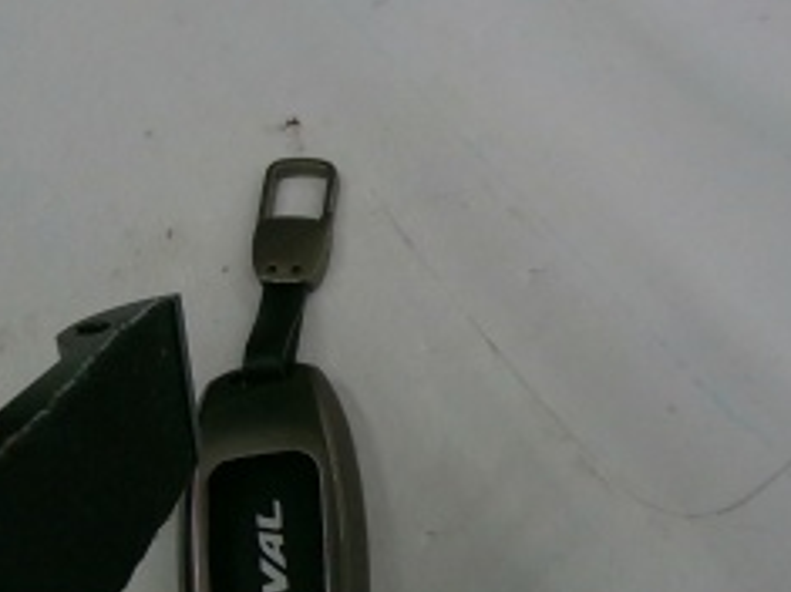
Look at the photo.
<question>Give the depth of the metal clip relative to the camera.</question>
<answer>about 199 millimeters</answer>
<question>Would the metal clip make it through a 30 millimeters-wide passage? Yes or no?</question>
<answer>yes</answer>
